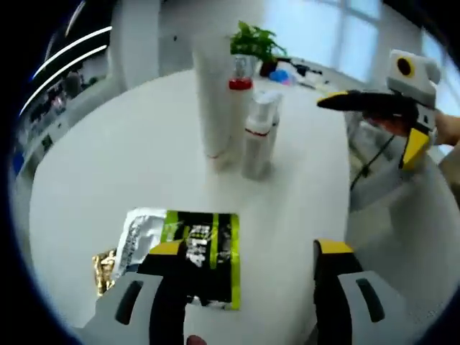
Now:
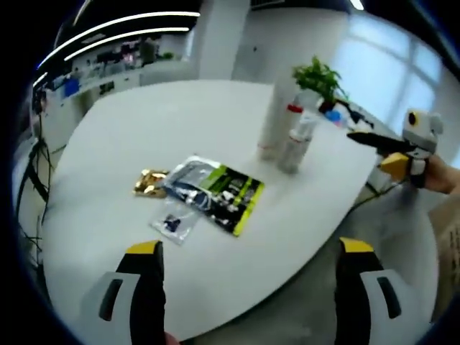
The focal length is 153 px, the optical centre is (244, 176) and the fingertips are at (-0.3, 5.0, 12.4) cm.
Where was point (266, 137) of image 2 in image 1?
[212, 141]
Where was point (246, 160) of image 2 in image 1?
[200, 184]
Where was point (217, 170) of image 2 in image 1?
[168, 222]
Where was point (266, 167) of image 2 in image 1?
[229, 180]
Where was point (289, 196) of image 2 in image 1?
[274, 213]
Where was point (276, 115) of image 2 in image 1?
[214, 103]
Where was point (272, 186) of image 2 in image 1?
[248, 208]
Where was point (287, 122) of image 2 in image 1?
[237, 106]
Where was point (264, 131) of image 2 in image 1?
[207, 133]
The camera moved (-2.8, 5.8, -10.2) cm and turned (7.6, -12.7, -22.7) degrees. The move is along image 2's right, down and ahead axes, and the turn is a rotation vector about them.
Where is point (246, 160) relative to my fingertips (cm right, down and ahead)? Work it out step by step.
Same point in image 1: (200, 184)
Lens distortion: small
Corrected for the turn = (200, 184) rotated by (-7.6, 12.7, 22.7) degrees = (230, 193)
Shift in y = 193 - 160 = 33 px
Pixels from centre = 193 - 176 = 17 px
Depth = (focal length * move down - pixels from centre * move ahead) / shift = (153 * 5.8 - 17 * (-10.2)) / 33 = (887.4 - (-173.4)) / 33 = 1060.8 / 33 = 32.1 cm
Right of the camera = (x - centre x) * depth / focal length = (246 - 244) * 32.1 / 153 = 0.4 cm
Down from the camera = (y - centre y) * depth / focal length = (160 - 176) * 32.1 / 153 = -3.4 cm
From the fingertips = (right, down, depth) - fingertips = (0.4, -3.4, 32.1) - (-0.3, 5.0, 12.4) = (0.7, -8.4, 19.7) cm
Would closing now pinch that exact spot? no
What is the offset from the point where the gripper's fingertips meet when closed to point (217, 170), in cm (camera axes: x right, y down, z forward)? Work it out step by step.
Same point in image 1: (168, 222)
Lens distortion: large, but it has little effect on this depth
Corrected for the turn = (168, 222) rotated by (-7.6, 12.7, 22.7) degrees = (189, 214)
Shift in y = 214 - 170 = 44 px
Pixels from centre = 214 - 176 = 38 px
Depth = (focal length * move down - pixels from centre * move ahead) / shift = (153 * 5.8 - 38 * (-10.2)) / 44 = (887.4 - (-387.6)) / 44 = 1275 / 44 = 29.0 cm
Right of the camera ≈ -5.3 cm
Down from the camera ≈ -1.2 cm
From the fingertips = (right, down, depth) - fingertips = (-5.3, -1.2, 29.0) - (-0.3, 5.0, 12.4) = (-5.0, -6.2, 16.6) cm
Would closing now pinch that exact spot? no
